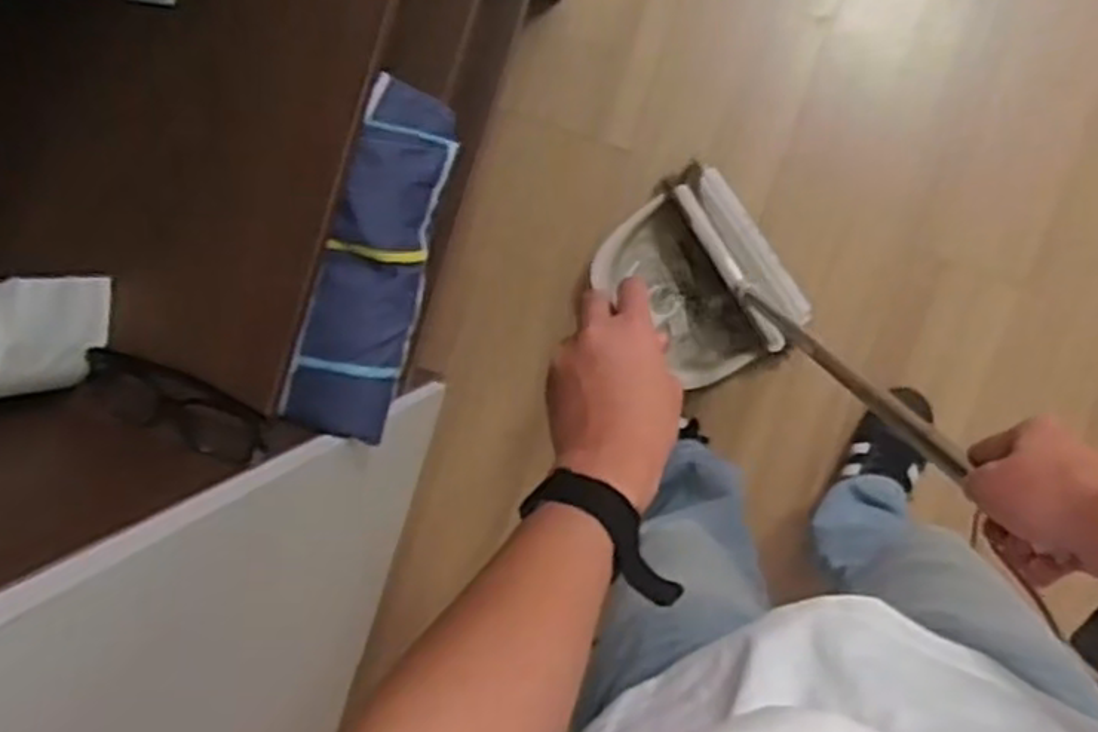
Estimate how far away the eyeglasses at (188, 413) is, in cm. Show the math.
Endpoints: (89, 356), (267, 451)
Real size ≈ 15.1 cm
Size in pixels = √((267 - 89)² + (451 - 356)²) = 202 px
Focal length ≈ 980 px
Depth = focal length · real size / size in pixels = 980 · 15.1 / 202 = 73.3 cm
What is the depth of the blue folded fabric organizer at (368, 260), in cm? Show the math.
Endpoints: (426, 92), (328, 435)
Real size ≈ 31.9 cm
Size in pixels = √((426 - 328)² + (435 - 92)²) = 357 px
Depth = focal length · real size / size in pixels = 980 · 31.9 / 357 = 87.6 cm
